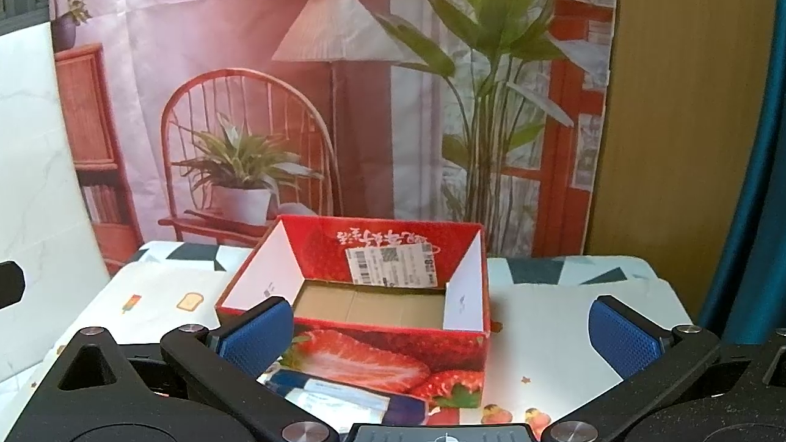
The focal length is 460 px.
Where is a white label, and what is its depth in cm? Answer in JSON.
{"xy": [393, 265], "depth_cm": 67.6}
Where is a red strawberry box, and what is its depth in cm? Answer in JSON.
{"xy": [389, 301], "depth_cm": 67.4}
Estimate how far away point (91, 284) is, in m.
1.113
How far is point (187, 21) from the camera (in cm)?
75.2
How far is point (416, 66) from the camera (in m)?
0.783
